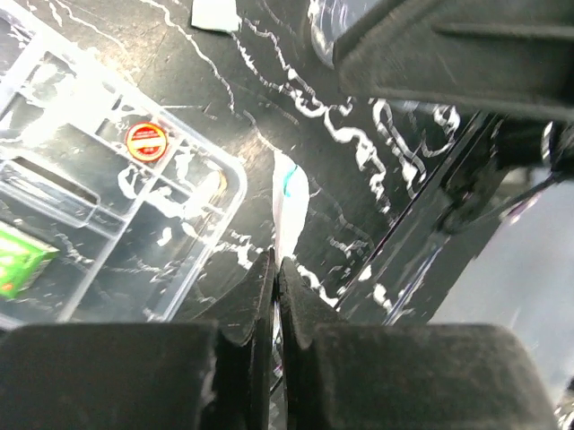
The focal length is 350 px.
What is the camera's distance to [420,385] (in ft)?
0.099

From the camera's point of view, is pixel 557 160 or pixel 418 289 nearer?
pixel 557 160

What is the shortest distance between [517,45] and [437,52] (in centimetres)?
2.4

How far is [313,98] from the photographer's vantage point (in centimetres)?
29.0

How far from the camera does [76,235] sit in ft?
0.742

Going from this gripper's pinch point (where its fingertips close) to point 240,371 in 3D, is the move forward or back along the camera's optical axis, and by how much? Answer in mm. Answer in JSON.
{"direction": "back", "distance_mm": 101}

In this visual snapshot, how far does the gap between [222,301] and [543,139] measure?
15.07 inches

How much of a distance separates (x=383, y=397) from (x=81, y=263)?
0.803 ft

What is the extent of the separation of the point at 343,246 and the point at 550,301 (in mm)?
407

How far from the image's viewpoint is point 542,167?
35.3 cm

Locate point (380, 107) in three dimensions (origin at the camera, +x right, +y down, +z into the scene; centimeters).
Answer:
(9.2, -10.2, 32.2)

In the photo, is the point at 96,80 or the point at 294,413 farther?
the point at 96,80

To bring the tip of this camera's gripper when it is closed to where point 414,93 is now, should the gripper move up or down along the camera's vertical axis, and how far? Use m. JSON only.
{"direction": "up", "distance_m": 0.063}

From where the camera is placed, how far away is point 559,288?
52.5 centimetres

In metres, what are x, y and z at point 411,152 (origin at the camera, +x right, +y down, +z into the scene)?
(0.130, -0.064, 0.347)

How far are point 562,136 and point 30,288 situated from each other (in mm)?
450

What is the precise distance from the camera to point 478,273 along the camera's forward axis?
0.426 metres

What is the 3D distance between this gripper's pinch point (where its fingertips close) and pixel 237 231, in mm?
131

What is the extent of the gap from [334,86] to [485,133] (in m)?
0.202

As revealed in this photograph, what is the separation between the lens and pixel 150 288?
252mm

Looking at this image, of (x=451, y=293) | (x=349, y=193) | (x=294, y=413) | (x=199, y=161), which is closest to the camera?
(x=294, y=413)

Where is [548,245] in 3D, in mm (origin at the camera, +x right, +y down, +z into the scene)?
(381, 40, 493)

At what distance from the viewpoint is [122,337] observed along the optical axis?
33mm

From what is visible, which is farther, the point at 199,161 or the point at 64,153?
the point at 199,161

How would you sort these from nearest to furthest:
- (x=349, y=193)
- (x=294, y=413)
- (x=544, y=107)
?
(x=294, y=413)
(x=544, y=107)
(x=349, y=193)

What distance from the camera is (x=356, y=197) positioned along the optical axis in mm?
324

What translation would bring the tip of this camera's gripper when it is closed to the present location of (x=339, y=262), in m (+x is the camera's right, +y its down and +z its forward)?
(0.057, 0.022, 0.177)
